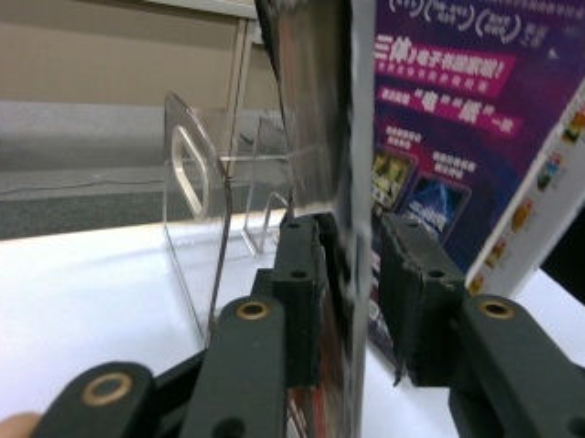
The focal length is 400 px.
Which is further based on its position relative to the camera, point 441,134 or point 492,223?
point 441,134

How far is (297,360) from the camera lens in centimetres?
8.1

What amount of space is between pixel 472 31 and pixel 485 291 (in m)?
0.200

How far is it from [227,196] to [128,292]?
16.4 centimetres

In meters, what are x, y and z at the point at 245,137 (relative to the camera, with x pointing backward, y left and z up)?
(-0.348, 0.040, 0.071)

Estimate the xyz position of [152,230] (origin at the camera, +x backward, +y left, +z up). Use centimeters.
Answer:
(-39.5, 13.5, -1.2)

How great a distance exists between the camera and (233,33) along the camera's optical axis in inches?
57.09

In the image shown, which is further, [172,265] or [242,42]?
[242,42]

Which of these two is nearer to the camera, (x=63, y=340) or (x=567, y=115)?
(x=567, y=115)

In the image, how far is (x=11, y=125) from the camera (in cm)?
184.5

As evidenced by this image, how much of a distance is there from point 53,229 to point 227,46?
34.33 inches

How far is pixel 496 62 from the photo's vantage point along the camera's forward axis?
0.222 m

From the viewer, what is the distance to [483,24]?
228mm

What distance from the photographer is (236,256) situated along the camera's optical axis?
379 millimetres

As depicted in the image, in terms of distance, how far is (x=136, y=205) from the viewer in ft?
5.098

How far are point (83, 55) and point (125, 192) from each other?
518 mm

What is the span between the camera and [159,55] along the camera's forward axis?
1.397m
